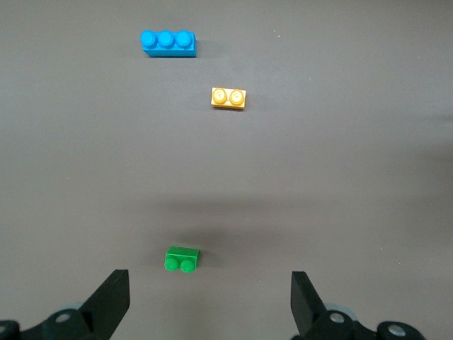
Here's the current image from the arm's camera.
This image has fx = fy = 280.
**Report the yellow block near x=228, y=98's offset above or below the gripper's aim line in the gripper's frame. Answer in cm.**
The up/down move of the end effector in its own frame that lines it up with the yellow block near x=228, y=98 is 16.7 cm up.

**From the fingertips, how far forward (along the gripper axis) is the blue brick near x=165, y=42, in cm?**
Approx. 33.8 cm.

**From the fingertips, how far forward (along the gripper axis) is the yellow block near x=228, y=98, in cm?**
Approx. 35.0 cm.

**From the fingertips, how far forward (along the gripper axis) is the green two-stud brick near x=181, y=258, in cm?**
Approx. 37.0 cm.

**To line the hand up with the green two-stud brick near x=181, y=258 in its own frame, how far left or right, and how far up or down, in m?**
Shift 0.084 m to the left and 0.140 m down.

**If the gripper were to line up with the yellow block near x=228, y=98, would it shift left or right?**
For the yellow block near x=228, y=98, it's right.

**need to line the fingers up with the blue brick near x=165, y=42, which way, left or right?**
My answer: left.

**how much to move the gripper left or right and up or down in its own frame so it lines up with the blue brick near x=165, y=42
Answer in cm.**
The alignment correction needed for the blue brick near x=165, y=42 in the tool frame is 10.0 cm to the left and 26.2 cm up.

